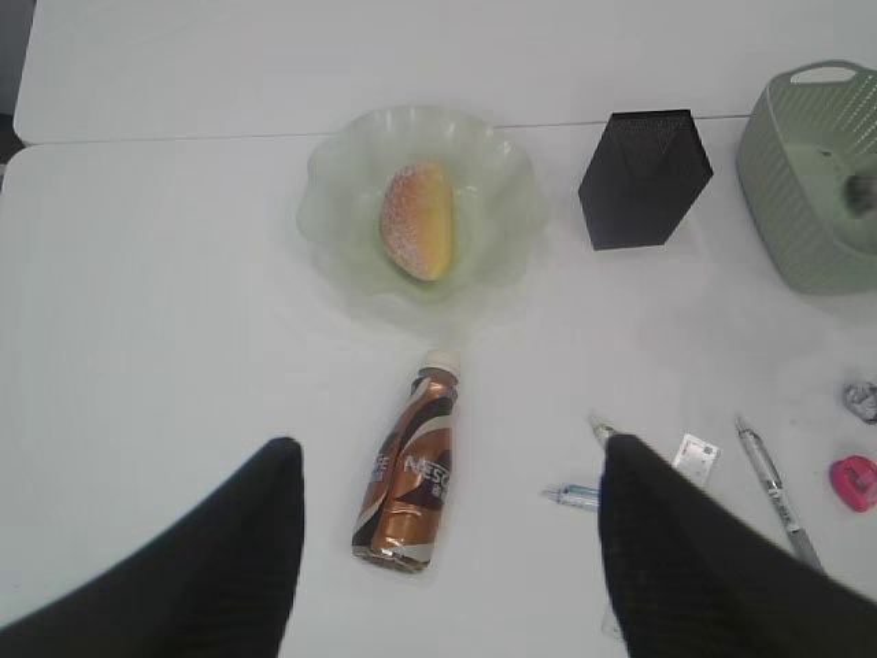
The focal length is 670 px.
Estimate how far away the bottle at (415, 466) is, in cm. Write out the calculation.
Physical size: about 5.5 cm
Endpoints: (377, 455), (449, 476)
Apparent size = sqrt((449 - 377)^2 + (476 - 455)^2) = 75 px
Distance from the camera = focal length * physical size / apparent size = 670 * 5.5 / 75 = 49.1 cm
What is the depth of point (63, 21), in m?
0.73
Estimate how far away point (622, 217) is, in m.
0.59
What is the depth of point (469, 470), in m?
0.54
